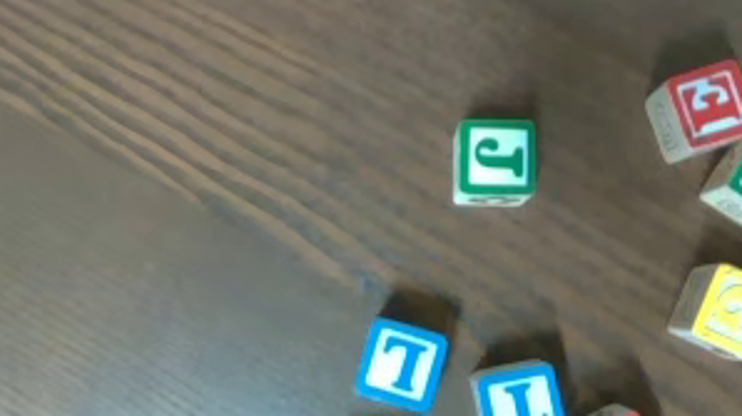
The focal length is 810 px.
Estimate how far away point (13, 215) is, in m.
0.355
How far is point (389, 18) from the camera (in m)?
0.359
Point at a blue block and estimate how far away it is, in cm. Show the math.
Pixel: (407, 352)
Edge pixels: (390, 405), (413, 326)
Span in the image = sqrt((413 - 390)^2 + (405 - 326)^2) = 82 px
Real span: about 3.2 cm
Depth = focal length * real span / span in the image = 810 * 3.2 / 82 = 31.6 cm
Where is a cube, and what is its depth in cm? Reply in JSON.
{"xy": [728, 310], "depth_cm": 31.0}
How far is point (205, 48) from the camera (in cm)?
36.0
